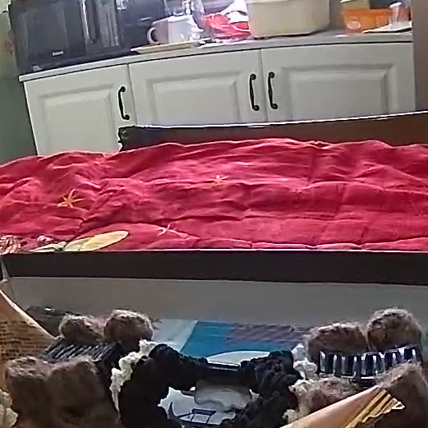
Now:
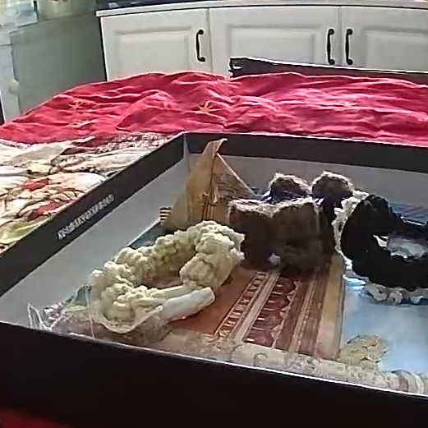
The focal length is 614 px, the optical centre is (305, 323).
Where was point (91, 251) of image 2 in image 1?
out of view
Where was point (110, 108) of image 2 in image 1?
out of view
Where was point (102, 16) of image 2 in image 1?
[25, 81]
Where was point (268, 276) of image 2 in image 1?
out of view
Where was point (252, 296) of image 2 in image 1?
out of view
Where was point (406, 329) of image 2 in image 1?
out of view
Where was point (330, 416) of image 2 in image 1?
out of view
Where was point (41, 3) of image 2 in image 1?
out of view
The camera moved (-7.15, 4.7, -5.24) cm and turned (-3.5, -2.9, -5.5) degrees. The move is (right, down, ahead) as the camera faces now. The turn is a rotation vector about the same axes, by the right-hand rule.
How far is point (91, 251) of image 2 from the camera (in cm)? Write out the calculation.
Match in image 1: out of view, so can't triangulate
Depth by eye ≈ 29.1 cm
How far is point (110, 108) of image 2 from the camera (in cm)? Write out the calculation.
Match in image 1: out of view, so can't triangulate
Depth by eye ≈ 58.8 cm
